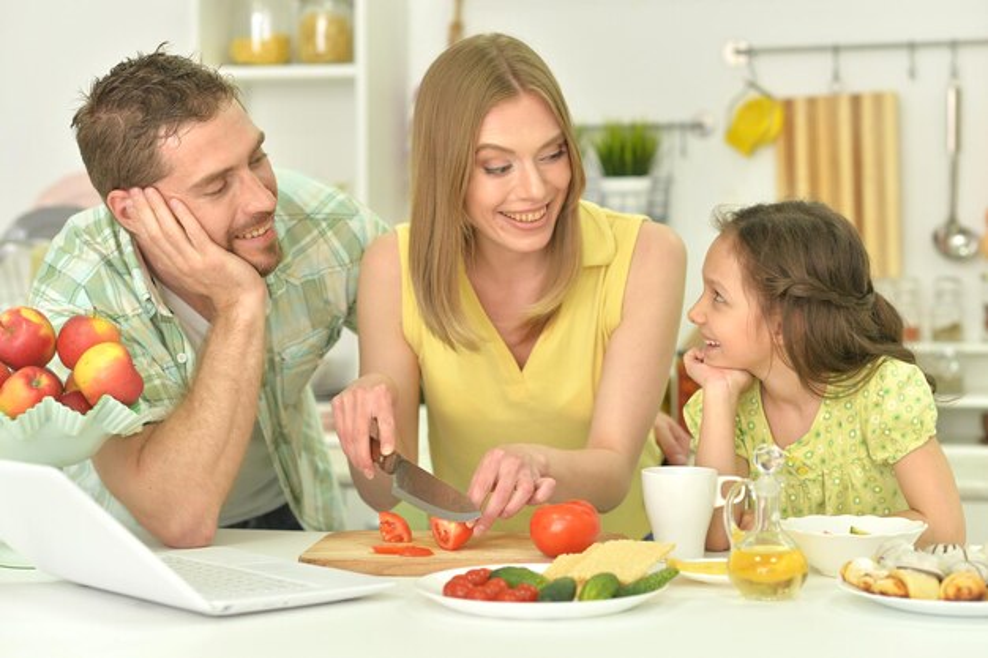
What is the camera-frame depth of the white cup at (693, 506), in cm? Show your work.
Edges: (641, 480), (741, 480)
Real size parallel to the image plane ≈ 10.9 cm
Size in pixels = 741 - 641 = 100 px
Focal length ≈ 2410 px
Distance from the camera = focal length × real size / size in pixels = 2410 × 10.9 / 100 = 262.7 cm
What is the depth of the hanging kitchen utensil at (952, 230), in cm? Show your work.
Edges: (955, 78), (954, 261)
Real size parallel to the image plane ≈ 34.9 cm
Size in pixels = √((955 - 954)² + (261 - 78)²) = 183 px
Distance from the camera = focal length × real size / size in pixels = 2410 × 34.9 / 183 = 459.6 cm
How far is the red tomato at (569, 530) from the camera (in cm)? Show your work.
Edges: (529, 530), (601, 530)
Real size parallel to the image plane ≈ 7.7 cm
Size in pixels = 601 - 529 = 72 px
Distance from the camera = focal length × real size / size in pixels = 2410 × 7.7 / 72 = 257.7 cm
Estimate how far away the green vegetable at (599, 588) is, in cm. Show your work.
Edges: (579, 590), (621, 586)
Real size parallel to the image plane ≈ 4.1 cm
Size in pixels = √((621 - 579)² + (590 - 586)²) = 42 px
Distance from the camera = focal length × real size / size in pixels = 2410 × 4.1 / 42 = 235.3 cm
